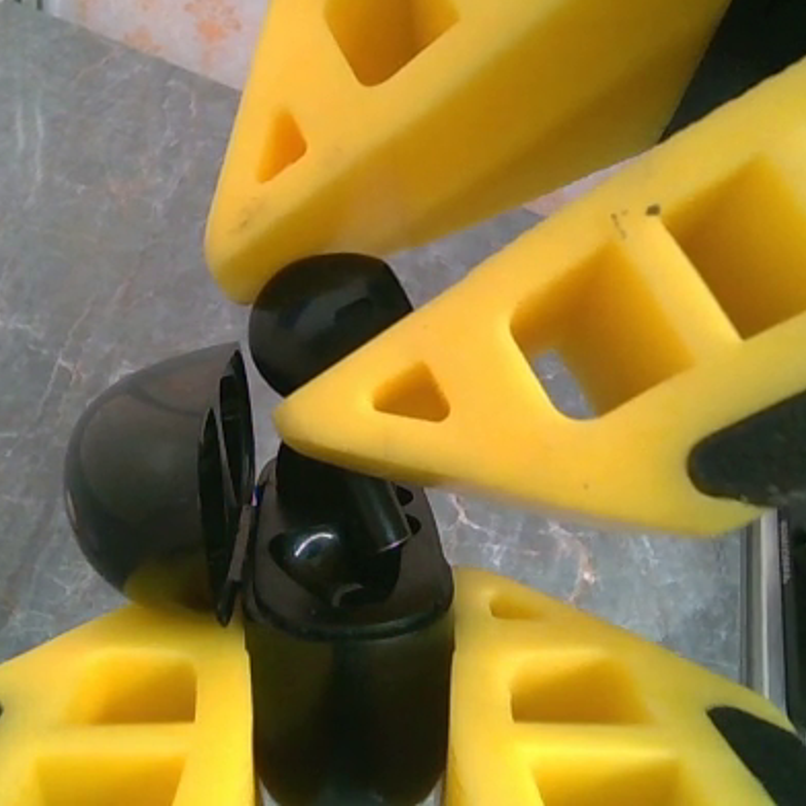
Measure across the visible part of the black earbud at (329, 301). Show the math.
Physical size ≈ 1.6 cm
Opposite edges: (252, 355), (385, 263)
Apparent size = √((385 − 252)² + (355 − 263)²) = 162 px
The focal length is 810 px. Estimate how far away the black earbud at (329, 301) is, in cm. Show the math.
Depth = focal length × physical size / apparent size = 810 × 1.6 / 162 = 8.0 cm
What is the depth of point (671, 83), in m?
0.09
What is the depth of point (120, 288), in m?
0.48
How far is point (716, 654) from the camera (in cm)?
37.4
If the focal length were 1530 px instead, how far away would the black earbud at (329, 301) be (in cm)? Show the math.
Depth = focal length × physical size / apparent size = 1530 × 1.6 / 162 = 15.1 cm
